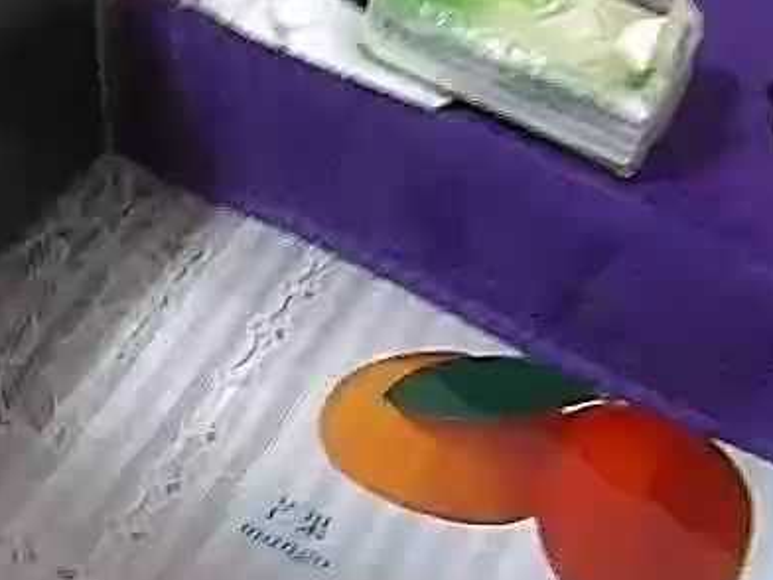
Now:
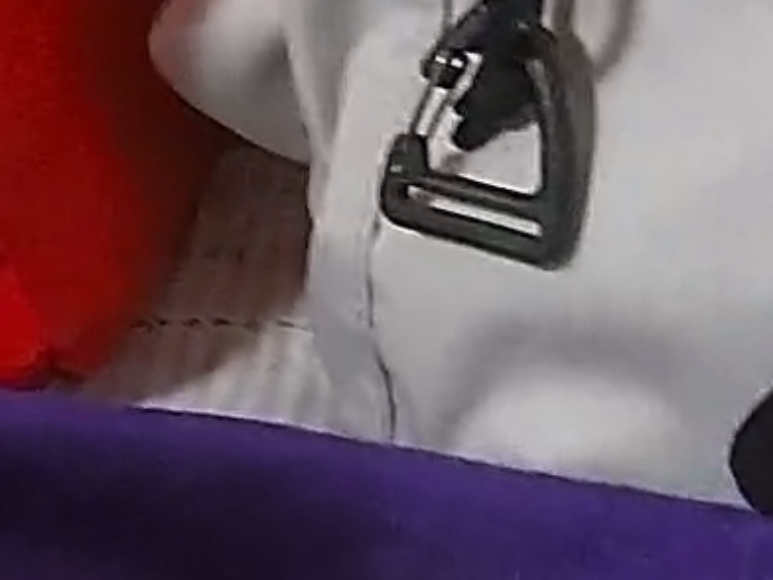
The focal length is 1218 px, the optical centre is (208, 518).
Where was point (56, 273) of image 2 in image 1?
out of view
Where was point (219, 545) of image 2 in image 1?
out of view
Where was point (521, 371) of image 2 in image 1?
out of view
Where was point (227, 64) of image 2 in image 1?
out of view
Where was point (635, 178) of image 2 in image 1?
out of view
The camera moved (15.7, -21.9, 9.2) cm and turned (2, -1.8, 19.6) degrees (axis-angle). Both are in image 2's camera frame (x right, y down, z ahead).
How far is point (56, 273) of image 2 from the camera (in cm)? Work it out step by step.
Same point in image 1: out of view, so can't triangulate
Estimated depth ~ 24.0 cm
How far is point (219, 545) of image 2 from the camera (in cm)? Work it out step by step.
Same point in image 1: out of view, so can't triangulate
Estimated depth ~ 21.3 cm
